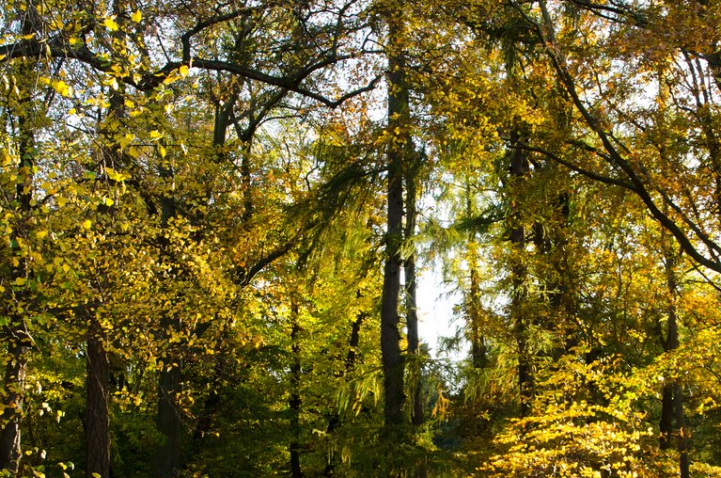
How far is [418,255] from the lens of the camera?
18907 millimetres

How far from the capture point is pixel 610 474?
1410 cm

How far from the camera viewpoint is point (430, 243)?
18914 millimetres

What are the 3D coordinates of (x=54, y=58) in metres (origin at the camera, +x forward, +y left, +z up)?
(7.35, 2.22, 1.30)

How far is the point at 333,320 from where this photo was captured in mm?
26244

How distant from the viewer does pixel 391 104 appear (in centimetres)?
1853

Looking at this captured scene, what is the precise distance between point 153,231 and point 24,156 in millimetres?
4660

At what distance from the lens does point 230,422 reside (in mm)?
24663

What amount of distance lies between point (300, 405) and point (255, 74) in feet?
60.4

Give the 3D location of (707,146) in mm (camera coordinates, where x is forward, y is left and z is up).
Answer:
(13346, -5273, 1437)

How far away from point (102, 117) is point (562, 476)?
8.80m

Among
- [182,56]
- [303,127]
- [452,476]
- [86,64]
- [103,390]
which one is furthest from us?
[303,127]

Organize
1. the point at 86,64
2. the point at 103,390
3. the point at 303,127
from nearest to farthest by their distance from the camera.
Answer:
1. the point at 86,64
2. the point at 103,390
3. the point at 303,127

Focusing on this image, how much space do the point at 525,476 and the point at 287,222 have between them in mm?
7485

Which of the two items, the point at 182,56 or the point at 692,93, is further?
the point at 692,93

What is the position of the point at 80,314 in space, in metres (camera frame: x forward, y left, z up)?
(12.72, 3.67, -1.05)

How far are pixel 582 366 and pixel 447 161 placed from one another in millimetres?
4679

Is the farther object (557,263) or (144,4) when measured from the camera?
(557,263)

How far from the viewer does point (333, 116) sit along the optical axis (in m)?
18.5

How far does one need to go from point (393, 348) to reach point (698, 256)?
24.8 feet

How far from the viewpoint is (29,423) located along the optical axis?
53.2 ft

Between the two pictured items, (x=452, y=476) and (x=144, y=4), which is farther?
(x=452, y=476)

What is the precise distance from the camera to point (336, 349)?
2689cm
